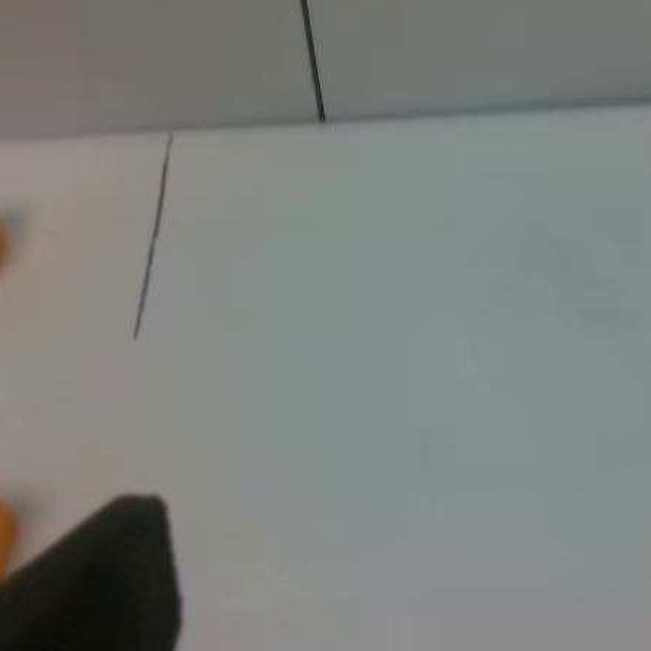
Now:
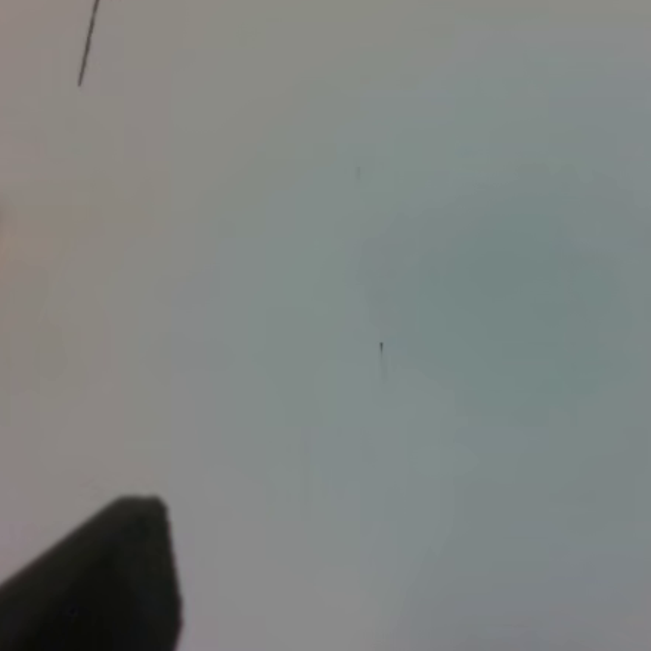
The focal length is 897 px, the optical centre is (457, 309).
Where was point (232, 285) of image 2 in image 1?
[295, 618]
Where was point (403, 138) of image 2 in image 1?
[483, 425]
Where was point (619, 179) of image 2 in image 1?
out of view
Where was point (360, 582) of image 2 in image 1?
out of view
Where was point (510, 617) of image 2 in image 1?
out of view
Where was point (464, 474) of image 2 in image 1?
out of view
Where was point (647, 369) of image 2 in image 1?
out of view
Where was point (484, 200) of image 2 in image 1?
[569, 515]
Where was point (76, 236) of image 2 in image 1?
hidden
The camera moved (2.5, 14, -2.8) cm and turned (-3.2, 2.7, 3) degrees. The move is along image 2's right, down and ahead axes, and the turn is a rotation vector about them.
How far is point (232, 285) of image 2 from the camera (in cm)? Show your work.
Match in image 1: (295, 618)
Lens distortion: small
Corrected for the turn = (295, 618) rotated by (3.2, -2.7, -3) degrees = (269, 575)
Parallax in y = 575 - 285 = 290 px
Pixels from centre = 575 - 309 = 266 px
Depth = (focal length × move down - pixels from centre × move ahead) / parallax = (897 × 14 - 266 × (-2.8)) / 290 = (12558 - (-744.8)) / 290 = 13302.8 / 290 = 45.9 cm
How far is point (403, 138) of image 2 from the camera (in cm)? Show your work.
Match in image 1: (483, 425)
Lens distortion: small
Corrected for the turn = (483, 425) rotated by (3.2, -2.7, -3) degrees = (445, 374)
Parallax in y = 374 - 138 = 236 px
Pixels from centre = 374 - 309 = 65 px
Depth = (focal length × move down - pixels from centre × move ahead) / parallax = (897 × 14 - 65 × (-2.8)) / 236 = (12558 - (-182)) / 236 = 12740 / 236 = 54.0 cm
